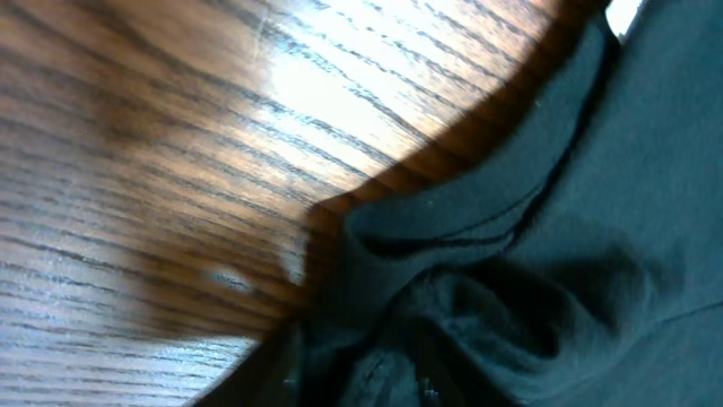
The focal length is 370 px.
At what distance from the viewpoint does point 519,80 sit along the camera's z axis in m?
0.095

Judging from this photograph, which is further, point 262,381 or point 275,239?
point 275,239

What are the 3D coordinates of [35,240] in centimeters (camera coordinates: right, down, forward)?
(-6.2, 0.7, 6.9)

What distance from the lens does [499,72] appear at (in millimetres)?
92

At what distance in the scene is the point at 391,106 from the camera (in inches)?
3.35

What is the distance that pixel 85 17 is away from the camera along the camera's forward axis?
0.196ft

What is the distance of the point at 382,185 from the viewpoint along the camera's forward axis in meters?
0.092

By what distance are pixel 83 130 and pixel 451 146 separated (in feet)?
0.259

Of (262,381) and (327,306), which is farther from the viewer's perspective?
(327,306)

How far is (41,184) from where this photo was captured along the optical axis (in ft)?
0.217

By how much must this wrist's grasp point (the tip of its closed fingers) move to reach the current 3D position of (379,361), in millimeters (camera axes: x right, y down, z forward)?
(5, 10, 7)

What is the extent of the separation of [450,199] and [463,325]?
39mm

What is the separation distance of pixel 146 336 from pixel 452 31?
0.326 feet

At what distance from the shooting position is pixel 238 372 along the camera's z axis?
0.208 feet

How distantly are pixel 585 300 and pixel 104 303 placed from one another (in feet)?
0.448

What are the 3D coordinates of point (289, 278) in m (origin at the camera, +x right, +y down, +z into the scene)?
(-0.018, 0.019, 0.092)

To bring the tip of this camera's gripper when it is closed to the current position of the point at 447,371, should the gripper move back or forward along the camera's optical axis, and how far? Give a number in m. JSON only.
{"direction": "back", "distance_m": 0.030}

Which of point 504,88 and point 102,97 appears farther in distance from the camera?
point 504,88

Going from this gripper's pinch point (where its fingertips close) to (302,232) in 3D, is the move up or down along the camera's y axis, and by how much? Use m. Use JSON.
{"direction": "up", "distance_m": 0.027}

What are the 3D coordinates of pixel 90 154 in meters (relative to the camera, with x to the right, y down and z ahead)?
(-0.050, -0.009, 0.067)

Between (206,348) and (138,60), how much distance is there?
0.220ft

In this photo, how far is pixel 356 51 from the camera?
0.077m

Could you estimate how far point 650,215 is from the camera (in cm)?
12.5

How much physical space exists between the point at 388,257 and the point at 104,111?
2.63 inches

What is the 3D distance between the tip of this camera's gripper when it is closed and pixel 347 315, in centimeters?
0.6
